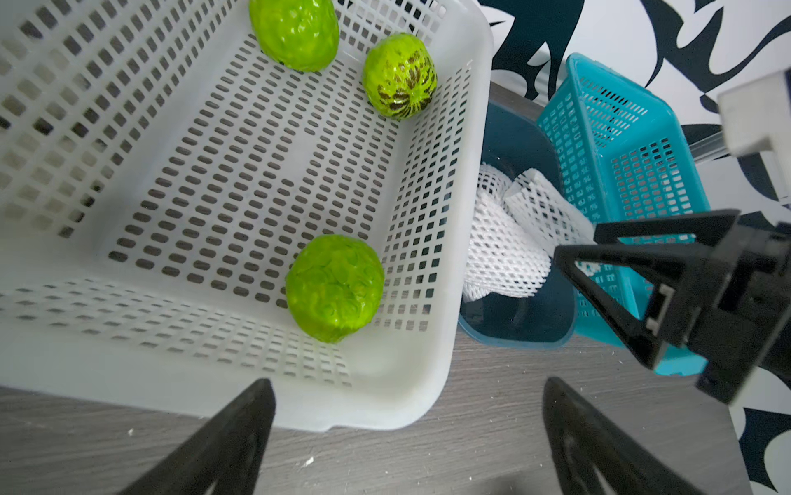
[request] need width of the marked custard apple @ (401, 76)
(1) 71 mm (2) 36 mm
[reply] (1)
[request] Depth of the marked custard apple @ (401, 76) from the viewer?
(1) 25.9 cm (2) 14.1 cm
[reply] (1)
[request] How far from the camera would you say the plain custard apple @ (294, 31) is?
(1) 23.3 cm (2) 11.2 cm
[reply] (1)
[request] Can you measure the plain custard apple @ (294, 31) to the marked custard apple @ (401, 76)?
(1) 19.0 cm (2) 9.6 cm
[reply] (2)
